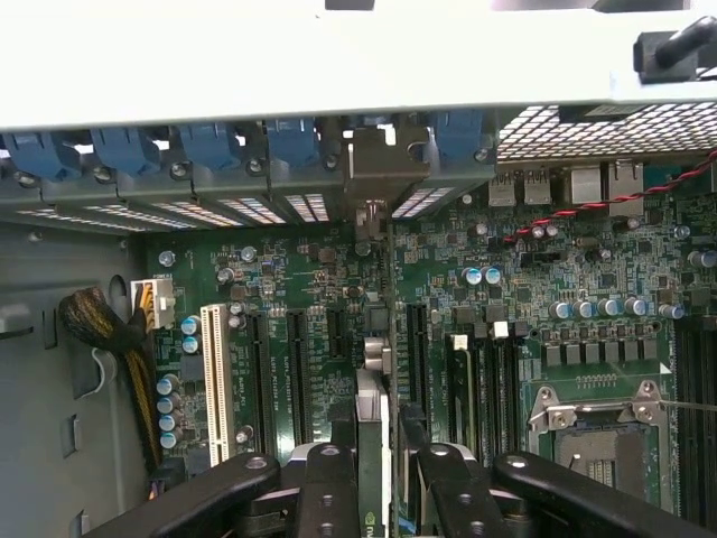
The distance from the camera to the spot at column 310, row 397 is 22.8 cm.
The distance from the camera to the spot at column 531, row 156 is 19.1 cm.
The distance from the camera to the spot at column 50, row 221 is 14.7 cm.
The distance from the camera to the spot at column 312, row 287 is 22.8 cm.
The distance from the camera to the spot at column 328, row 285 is 22.8 cm.
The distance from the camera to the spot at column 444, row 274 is 23.0 cm.
